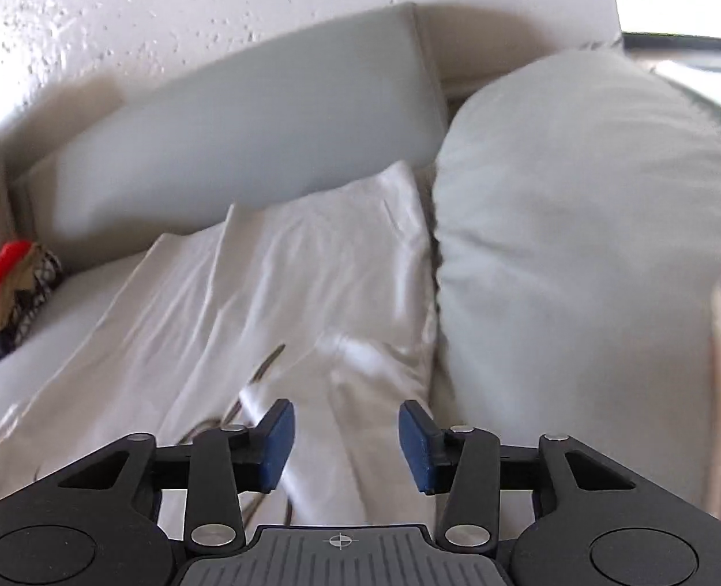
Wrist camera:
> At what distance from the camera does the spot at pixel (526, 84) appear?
Roughly 0.463 m.
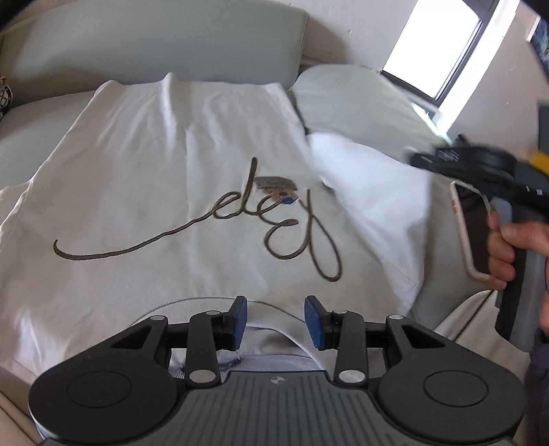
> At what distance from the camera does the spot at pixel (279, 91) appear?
Roughly 0.506 m.
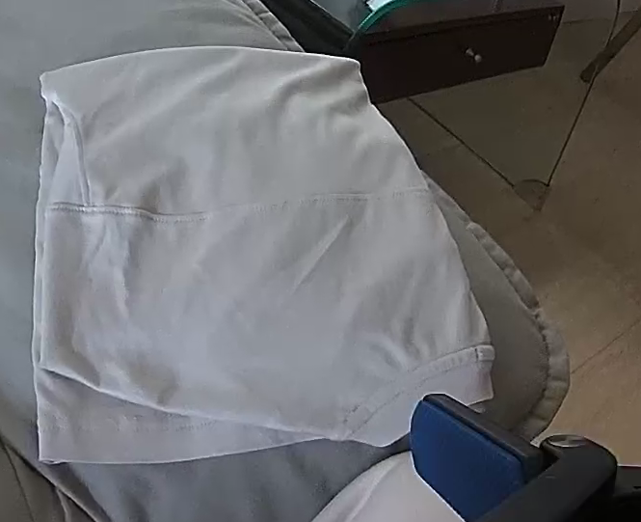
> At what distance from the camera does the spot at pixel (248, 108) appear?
Roughly 0.390 m.
